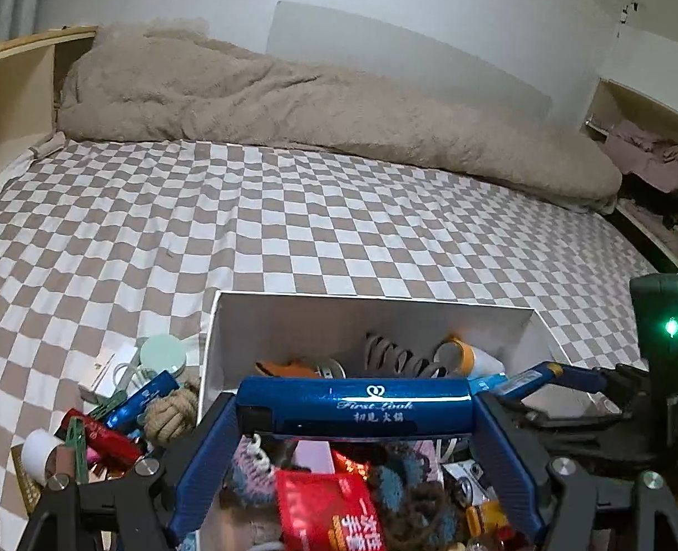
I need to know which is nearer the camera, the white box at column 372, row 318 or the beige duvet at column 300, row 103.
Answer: The white box
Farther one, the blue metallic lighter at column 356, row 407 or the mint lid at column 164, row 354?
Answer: The mint lid
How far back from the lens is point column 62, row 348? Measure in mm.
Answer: 271 mm
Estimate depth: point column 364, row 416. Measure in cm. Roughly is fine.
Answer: 10 cm
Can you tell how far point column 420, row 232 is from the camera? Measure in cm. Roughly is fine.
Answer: 62 cm
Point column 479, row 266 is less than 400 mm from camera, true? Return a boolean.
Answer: False
